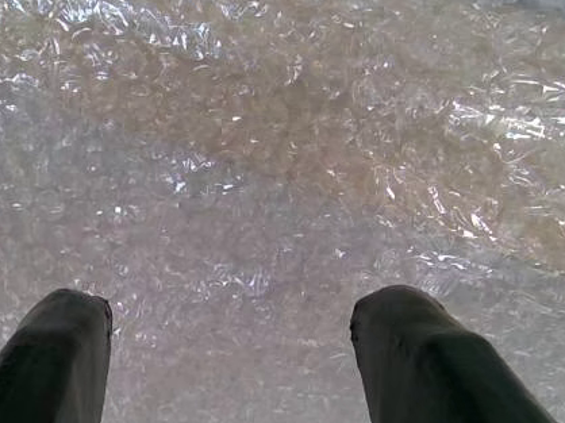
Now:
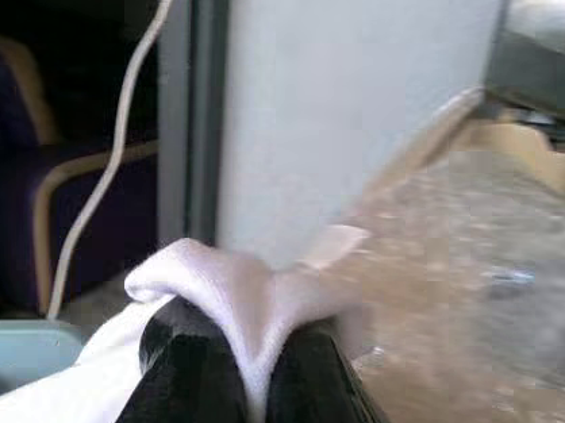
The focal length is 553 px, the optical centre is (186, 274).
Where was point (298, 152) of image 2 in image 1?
out of view
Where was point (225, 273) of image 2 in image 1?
moved
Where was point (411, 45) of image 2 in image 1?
out of view
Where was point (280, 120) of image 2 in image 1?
out of view
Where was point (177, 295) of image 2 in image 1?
moved
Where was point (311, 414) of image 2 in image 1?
on the gripper
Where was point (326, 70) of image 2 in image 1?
out of view
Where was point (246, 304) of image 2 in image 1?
moved
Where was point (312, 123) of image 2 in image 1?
out of view
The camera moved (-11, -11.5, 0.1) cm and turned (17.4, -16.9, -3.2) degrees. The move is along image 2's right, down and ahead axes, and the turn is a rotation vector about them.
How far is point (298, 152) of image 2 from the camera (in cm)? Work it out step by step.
Match in image 1: out of view, so can't triangulate
Estimated depth ≈ 75.3 cm
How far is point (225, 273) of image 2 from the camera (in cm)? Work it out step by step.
Match in image 1: it moved, so can't triangulate
Estimated depth ≈ 8.4 cm
